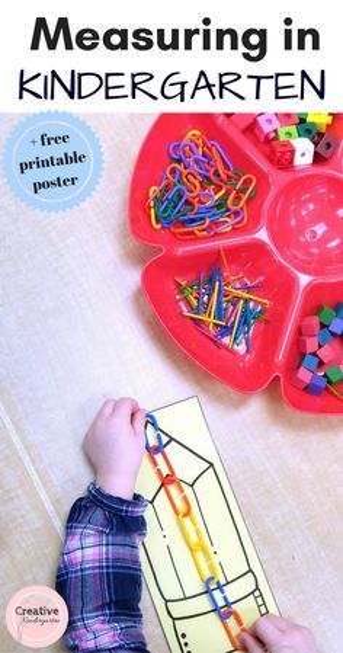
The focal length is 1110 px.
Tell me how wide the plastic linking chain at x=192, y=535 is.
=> 0.016 metres
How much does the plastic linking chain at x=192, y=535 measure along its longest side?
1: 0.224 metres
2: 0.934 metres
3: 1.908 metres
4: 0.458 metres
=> 1
